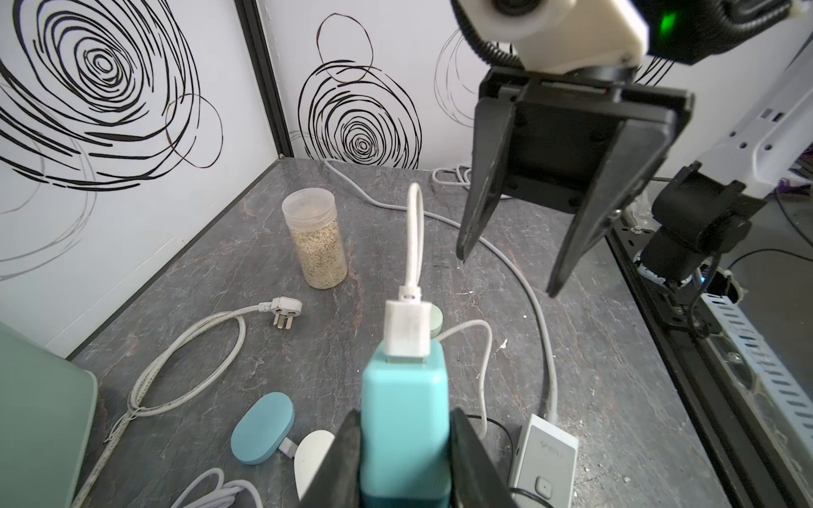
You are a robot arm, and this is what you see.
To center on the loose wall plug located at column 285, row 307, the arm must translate left.
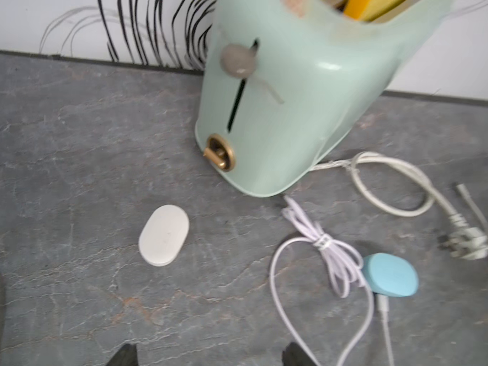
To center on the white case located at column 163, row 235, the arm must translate left.
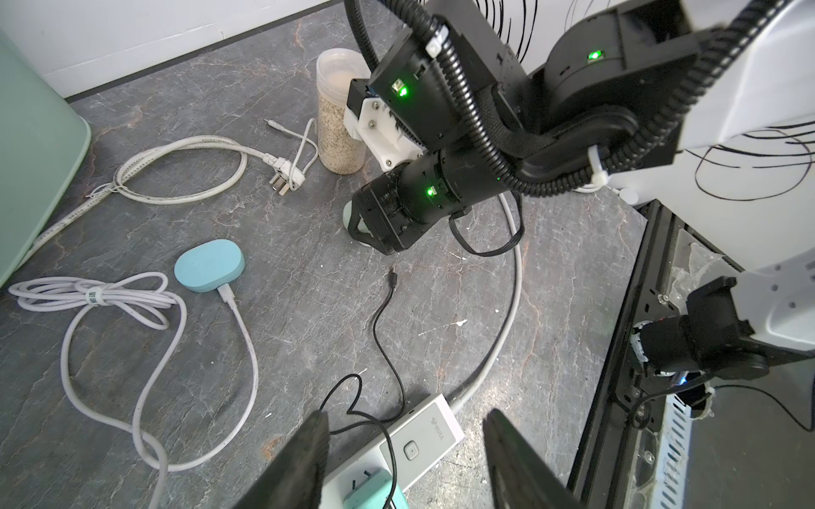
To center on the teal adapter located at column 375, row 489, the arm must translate left.
